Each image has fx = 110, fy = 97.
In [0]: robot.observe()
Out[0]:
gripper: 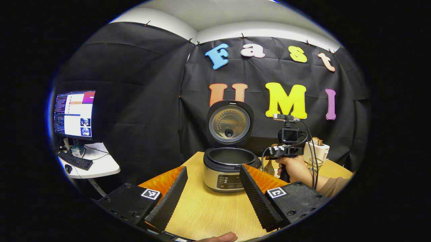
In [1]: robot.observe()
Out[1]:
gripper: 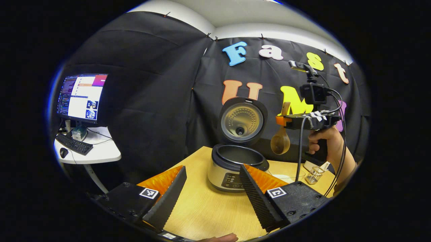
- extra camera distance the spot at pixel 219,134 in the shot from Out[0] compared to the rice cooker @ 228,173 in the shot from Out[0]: 21.5 cm
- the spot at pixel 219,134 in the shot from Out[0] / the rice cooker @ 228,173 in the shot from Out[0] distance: 23.9 cm
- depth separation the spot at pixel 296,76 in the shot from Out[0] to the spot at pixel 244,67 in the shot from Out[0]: 19.5 cm
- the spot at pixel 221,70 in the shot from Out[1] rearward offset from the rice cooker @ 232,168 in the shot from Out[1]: 59.7 cm
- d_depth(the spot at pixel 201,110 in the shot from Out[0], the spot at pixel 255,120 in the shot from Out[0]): 12.2 cm
